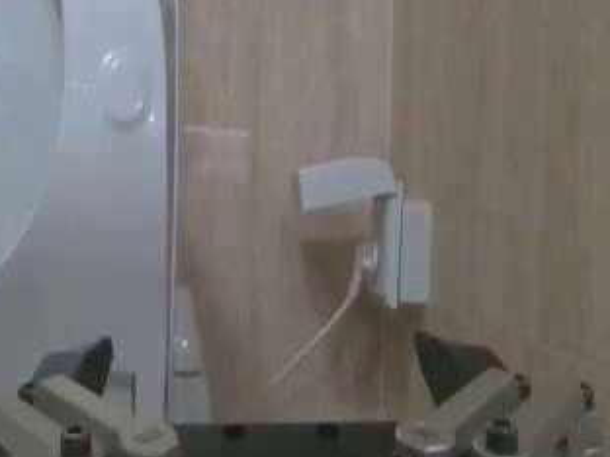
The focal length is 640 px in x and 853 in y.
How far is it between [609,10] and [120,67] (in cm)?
32.6

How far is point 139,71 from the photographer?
0.448 m

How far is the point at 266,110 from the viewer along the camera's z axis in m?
0.758

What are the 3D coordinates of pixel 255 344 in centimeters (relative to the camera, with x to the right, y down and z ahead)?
(-6.1, 10.0, 72.9)

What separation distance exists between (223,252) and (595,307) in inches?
16.92

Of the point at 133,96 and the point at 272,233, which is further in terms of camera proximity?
the point at 272,233

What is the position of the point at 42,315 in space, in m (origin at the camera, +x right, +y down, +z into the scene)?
(-0.182, 0.045, 0.419)

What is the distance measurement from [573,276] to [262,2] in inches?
18.77

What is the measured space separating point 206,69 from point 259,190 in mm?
129

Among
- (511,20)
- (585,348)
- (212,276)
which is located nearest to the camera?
(585,348)

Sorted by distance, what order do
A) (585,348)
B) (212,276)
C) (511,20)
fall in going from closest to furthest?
(585,348) < (511,20) < (212,276)

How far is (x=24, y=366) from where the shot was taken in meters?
0.423

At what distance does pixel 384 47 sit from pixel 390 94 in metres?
0.046

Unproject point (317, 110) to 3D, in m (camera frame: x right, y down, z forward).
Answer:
(0.013, -0.109, 0.767)

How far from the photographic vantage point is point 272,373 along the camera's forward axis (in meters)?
0.729

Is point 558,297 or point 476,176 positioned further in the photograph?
point 476,176

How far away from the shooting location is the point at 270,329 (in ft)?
2.409

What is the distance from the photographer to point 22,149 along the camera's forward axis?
50.5 centimetres

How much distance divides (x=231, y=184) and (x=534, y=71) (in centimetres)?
37.6

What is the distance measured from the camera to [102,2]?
0.460 m

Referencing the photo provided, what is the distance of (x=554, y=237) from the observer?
0.444m

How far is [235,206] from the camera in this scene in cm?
74.0

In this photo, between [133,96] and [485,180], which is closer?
[133,96]
